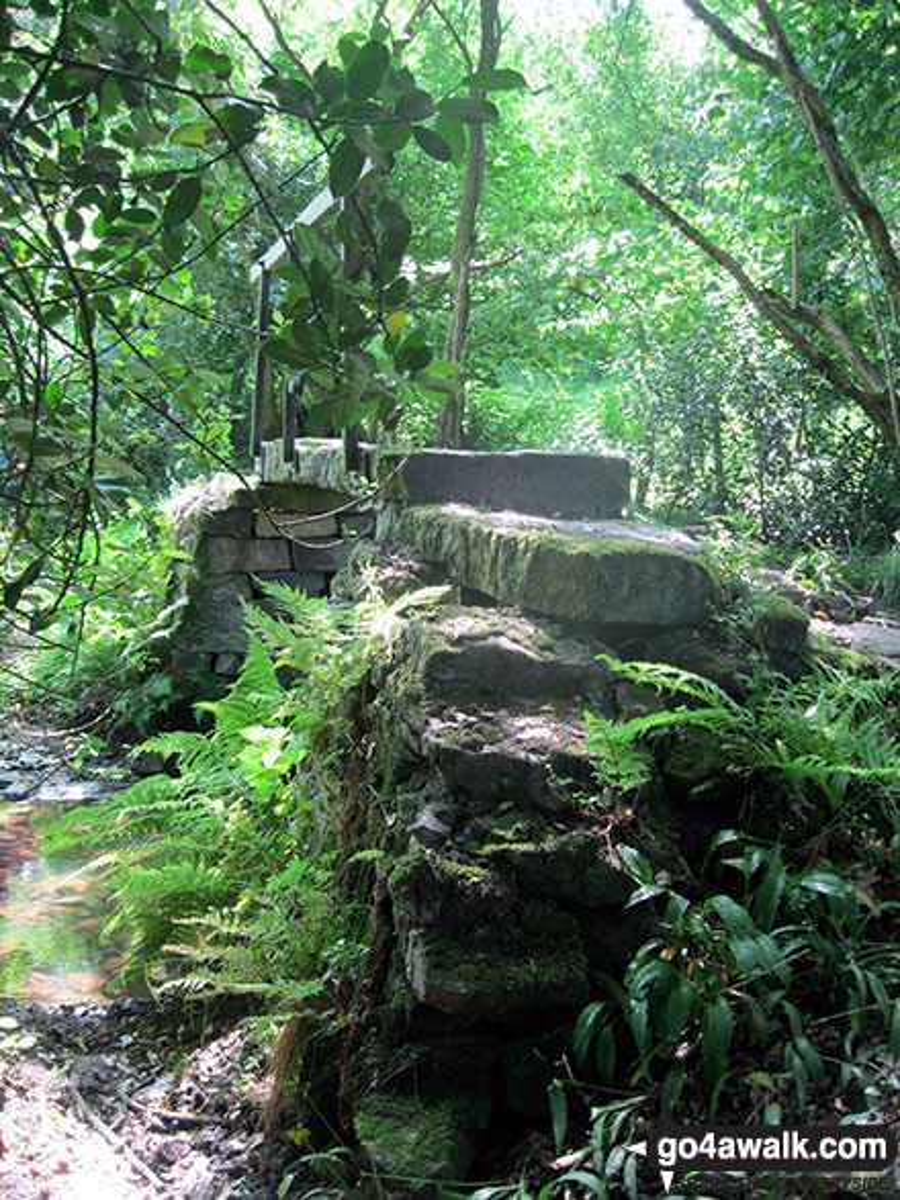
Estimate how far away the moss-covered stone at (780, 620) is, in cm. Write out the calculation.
Endpoints: (780, 595), (780, 654)
Real span ≈ 20.5 cm
Span in the image = 654 - 595 = 59 px
Focal length ≈ 960 px
Distance = focal length · real span / span in the image = 960 · 20.5 / 59 = 333.6 cm
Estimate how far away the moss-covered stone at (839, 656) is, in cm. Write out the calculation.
Endpoints: (809, 649), (877, 667)
Real span ≈ 24.7 cm
Span in the image = √((877 - 809)² + (667 - 649)²) = 70 px
Distance = focal length · real span / span in the image = 960 · 24.7 / 70 = 338.7 cm
